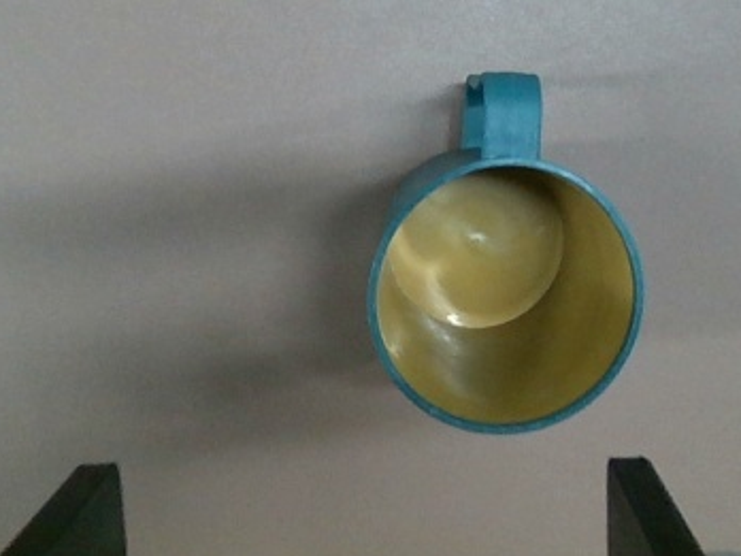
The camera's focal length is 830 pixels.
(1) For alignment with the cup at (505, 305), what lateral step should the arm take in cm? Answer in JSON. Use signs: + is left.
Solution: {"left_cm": -4.5}
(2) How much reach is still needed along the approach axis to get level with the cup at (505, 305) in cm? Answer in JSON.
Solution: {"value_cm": 16.2}
